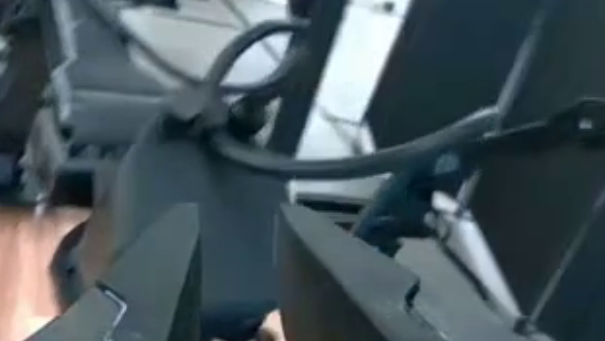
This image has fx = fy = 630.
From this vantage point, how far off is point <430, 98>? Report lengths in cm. 317.1 cm
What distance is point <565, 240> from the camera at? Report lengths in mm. 2521 mm
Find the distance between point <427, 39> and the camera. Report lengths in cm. 313.1 cm
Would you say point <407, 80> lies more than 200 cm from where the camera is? yes
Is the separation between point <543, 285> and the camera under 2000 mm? no
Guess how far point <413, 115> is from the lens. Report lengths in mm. 3250 mm
